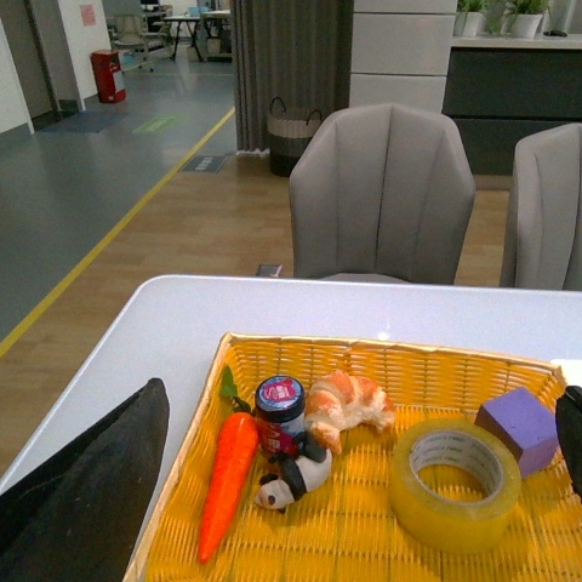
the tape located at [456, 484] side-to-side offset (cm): right 13
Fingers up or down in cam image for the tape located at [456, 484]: down
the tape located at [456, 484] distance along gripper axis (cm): 23
